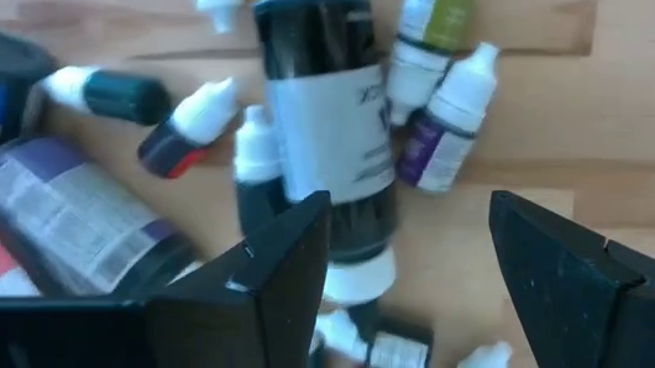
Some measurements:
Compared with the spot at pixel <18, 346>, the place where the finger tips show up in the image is higher.
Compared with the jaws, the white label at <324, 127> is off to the left.
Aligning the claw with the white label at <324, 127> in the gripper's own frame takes 1.0 inches left and 0.8 inches up.
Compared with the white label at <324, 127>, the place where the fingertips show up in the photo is lower.
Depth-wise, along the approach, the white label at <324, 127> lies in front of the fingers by 0.4 inches.
